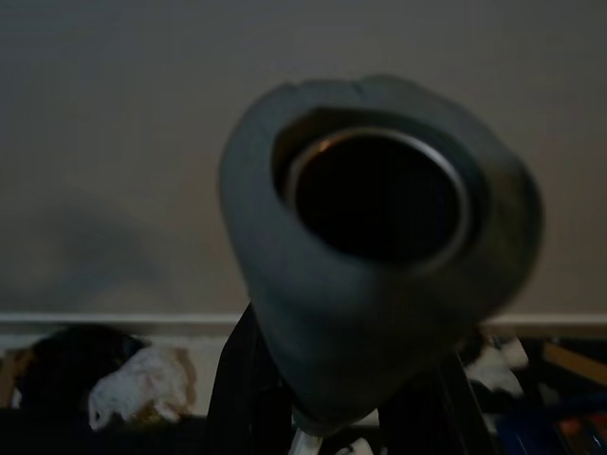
Prompt: how far away is pixel (387,33) from the camera in this shot
[mm]
Response: roughly 272 mm

Prompt: Given pixel (222,376) and pixel (157,343), return the one farther from the camera.
Response: pixel (157,343)

Prompt: How far from pixel (387,33) is pixel (175,405), in mm?
Response: roughly 703 mm

